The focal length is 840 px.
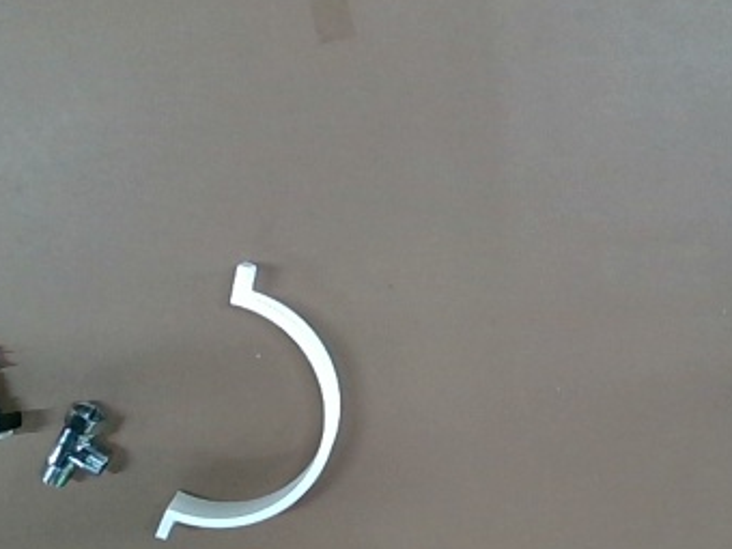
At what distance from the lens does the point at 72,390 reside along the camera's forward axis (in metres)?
0.570

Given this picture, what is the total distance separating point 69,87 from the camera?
546 mm

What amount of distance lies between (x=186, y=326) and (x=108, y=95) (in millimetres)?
156

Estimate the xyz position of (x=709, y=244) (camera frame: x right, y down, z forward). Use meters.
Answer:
(0.220, -0.019, 0.523)

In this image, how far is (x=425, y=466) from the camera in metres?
0.556

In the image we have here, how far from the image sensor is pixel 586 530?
1.809 ft

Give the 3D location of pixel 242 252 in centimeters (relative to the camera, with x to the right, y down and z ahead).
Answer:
(-8.0, -1.4, 54.9)

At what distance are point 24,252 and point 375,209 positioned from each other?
234 mm

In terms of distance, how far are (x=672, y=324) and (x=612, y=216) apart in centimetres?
8.1

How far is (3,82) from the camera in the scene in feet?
1.802

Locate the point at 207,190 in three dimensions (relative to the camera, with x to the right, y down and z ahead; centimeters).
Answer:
(-10.2, -5.4, 54.6)

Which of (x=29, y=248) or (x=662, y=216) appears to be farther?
(x=29, y=248)

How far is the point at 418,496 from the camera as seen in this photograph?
0.558 meters

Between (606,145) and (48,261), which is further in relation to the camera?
(48,261)

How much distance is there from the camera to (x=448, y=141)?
529 millimetres

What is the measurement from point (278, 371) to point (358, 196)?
12.7 cm

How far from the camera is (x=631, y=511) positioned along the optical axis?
547mm

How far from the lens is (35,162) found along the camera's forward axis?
1.817ft

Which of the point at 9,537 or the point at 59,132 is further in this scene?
the point at 9,537

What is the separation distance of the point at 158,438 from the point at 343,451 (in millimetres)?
126

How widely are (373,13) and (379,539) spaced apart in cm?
34.5
